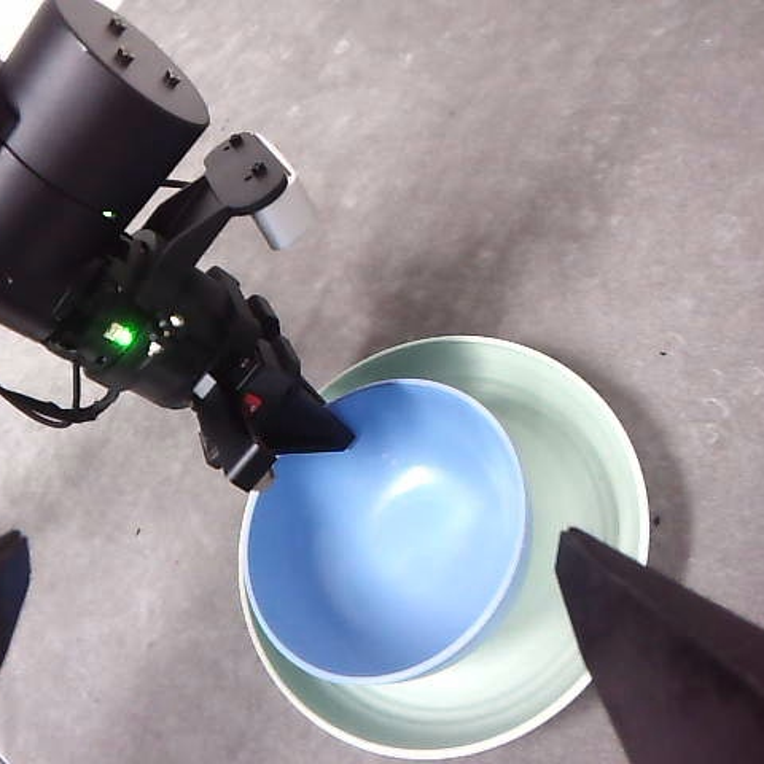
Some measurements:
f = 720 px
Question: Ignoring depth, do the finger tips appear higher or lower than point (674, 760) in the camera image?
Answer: In the camera image, the finger tips appear higher than point (674, 760).

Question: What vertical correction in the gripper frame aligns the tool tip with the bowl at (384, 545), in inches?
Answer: The TCP, moving up or down in the gripper frame to center on the bowl at (384, 545), needs to go 5 inches down.

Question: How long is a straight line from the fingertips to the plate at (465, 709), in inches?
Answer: Close to 9 inches.

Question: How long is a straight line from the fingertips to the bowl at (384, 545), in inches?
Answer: Close to 9 inches.

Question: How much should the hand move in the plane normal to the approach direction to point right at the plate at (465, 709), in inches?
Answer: Go 3 inches to the right and 7 inches down.

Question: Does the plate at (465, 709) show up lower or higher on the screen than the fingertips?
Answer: In the picture, the plate at (465, 709) appears lower than the fingertips.

